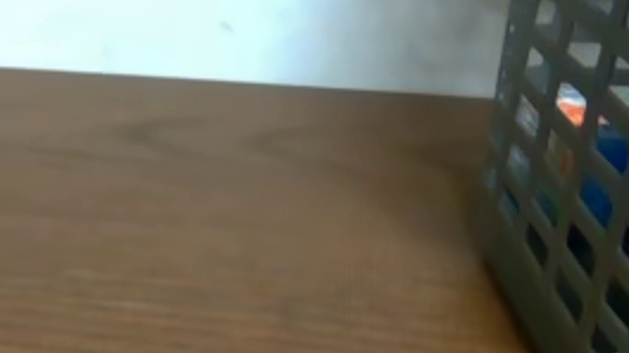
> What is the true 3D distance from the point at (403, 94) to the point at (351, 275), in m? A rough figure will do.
That's roughly 0.26 m.
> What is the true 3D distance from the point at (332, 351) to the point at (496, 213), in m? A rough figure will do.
That's roughly 0.12 m.
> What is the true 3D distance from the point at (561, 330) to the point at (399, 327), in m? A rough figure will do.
That's roughly 0.07 m.
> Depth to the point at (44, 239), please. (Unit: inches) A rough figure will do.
I'd say 16 in.
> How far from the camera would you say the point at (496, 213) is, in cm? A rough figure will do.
I'd estimate 42 cm.
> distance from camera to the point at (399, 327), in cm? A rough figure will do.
It's 38 cm away.
